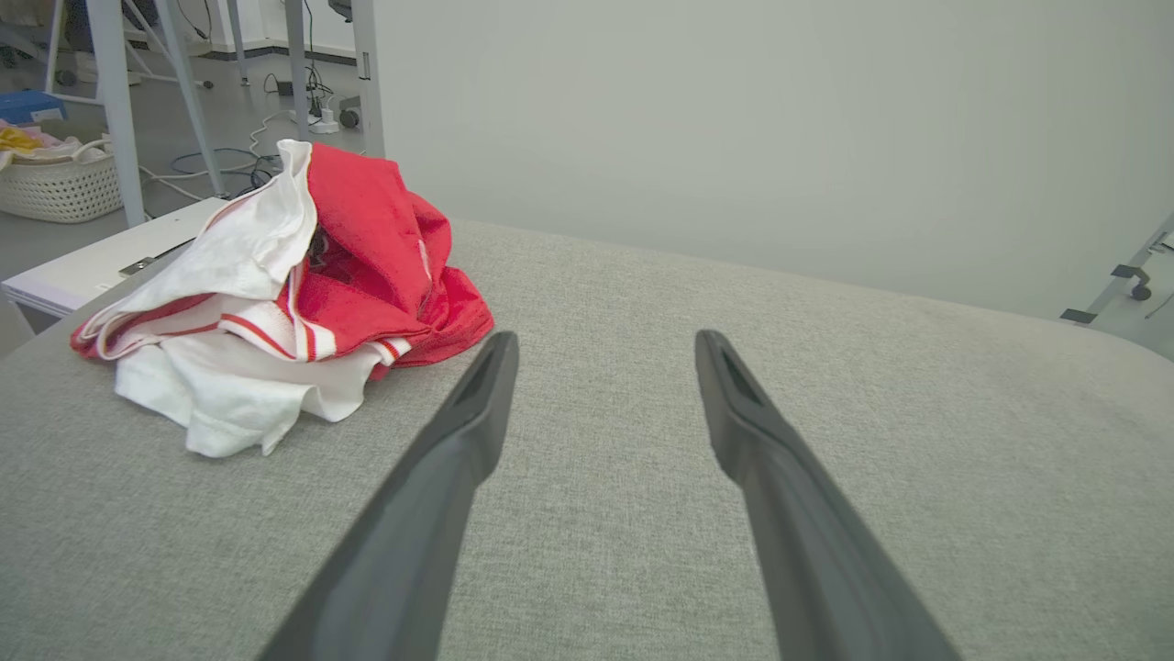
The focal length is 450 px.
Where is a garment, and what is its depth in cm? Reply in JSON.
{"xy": [275, 246], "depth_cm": 23.5}
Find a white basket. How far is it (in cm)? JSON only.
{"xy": [92, 198], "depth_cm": 95.0}
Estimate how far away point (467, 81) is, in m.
0.600
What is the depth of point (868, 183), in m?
0.629
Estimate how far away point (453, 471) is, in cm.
7.2
